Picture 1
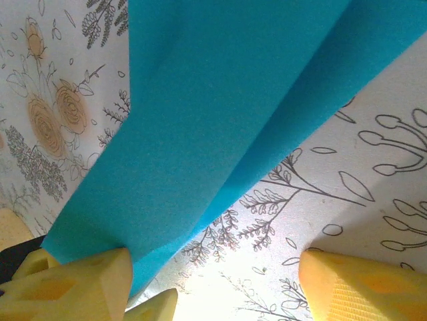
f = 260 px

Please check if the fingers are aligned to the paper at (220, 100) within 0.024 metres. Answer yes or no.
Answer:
No.
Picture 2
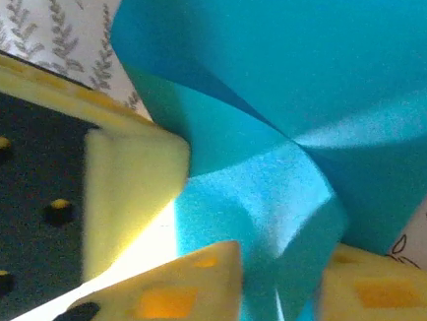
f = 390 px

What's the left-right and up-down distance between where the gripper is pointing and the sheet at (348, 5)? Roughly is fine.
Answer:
That's 0.02 metres to the right and 0.06 metres up.
